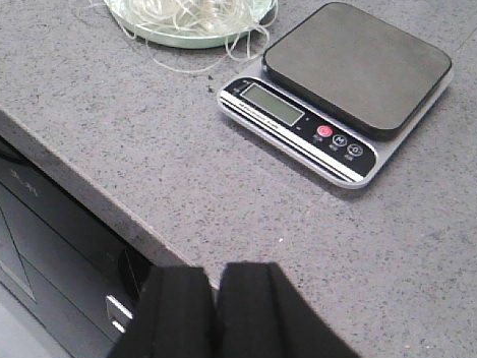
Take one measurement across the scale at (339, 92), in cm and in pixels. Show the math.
True size ≈ 14.2 cm
Edges: (275, 43), (409, 133)
Size in the image = sqrt((409 - 275)^2 + (133 - 43)^2) = 161 px
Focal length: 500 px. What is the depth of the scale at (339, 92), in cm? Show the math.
Distance = focal length * true size / size in the image = 500 * 14.2 / 161 = 44.1 cm
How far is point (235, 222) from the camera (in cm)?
37.7
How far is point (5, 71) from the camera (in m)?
0.455
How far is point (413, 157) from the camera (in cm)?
43.7
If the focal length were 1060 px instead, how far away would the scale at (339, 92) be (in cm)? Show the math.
Distance = focal length * true size / size in the image = 1060 * 14.2 / 161 = 93.5 cm
